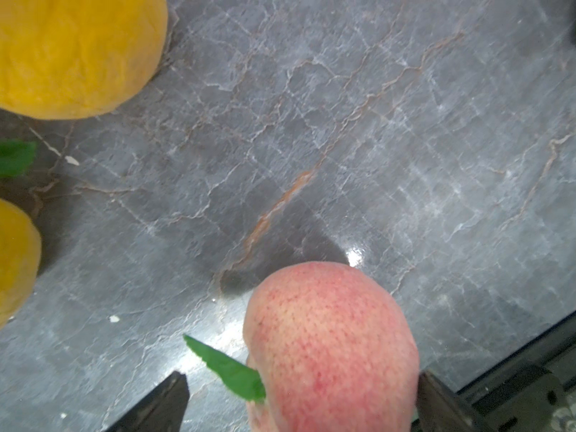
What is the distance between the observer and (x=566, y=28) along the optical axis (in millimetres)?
131

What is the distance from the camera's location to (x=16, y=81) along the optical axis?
73 millimetres

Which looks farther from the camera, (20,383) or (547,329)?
(547,329)

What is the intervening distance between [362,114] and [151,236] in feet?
0.418

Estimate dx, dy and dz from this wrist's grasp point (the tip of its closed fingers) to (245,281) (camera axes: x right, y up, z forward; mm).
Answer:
(-30, 16, 41)

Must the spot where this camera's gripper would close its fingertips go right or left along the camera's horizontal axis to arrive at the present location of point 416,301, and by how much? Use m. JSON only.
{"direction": "right", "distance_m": 0.074}

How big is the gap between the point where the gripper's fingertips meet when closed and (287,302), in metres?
0.020

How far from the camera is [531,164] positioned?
0.458 feet

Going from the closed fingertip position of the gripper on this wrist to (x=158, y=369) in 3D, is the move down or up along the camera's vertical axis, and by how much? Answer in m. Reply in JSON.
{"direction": "down", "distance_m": 0.029}

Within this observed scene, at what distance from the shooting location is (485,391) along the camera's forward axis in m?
0.154

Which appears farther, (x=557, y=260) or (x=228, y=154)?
(x=557, y=260)

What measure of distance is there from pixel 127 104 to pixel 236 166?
5.7 cm

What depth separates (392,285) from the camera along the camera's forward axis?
0.470ft

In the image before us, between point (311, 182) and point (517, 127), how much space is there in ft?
0.424

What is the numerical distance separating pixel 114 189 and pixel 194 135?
0.047 meters

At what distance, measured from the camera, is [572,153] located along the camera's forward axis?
141 millimetres

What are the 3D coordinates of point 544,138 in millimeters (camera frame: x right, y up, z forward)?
(159, 45, 138)

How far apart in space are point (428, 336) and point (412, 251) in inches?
2.18

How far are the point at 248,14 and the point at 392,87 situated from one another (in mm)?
82

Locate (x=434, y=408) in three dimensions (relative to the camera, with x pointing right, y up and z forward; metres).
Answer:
(0.048, -0.058, 0.076)

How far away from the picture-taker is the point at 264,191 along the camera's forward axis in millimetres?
131

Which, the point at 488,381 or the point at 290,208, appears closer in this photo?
the point at 290,208

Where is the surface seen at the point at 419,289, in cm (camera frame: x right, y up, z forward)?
(8.2, -4.3, 14.5)

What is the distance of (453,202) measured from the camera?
139 millimetres

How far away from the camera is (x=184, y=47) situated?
12.1cm
